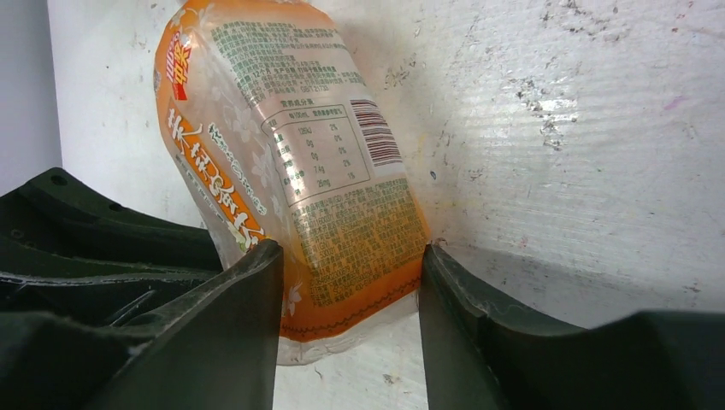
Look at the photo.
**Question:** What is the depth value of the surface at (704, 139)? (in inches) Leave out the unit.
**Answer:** 4.3

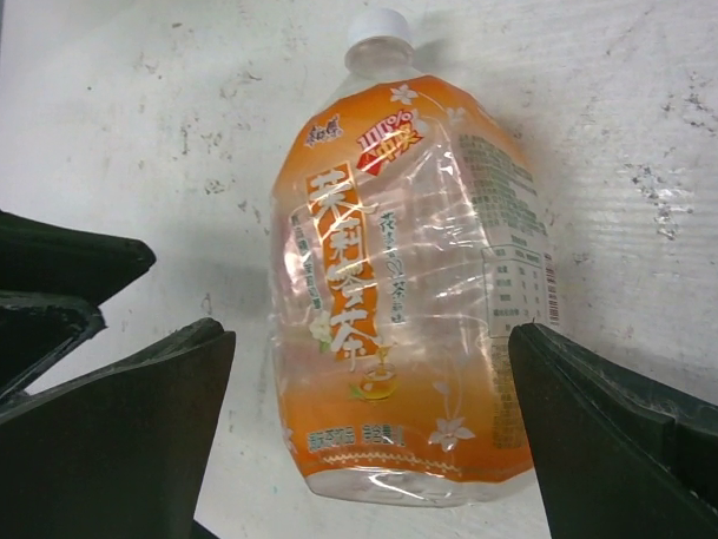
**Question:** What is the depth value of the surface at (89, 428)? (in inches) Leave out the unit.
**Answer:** 3.1

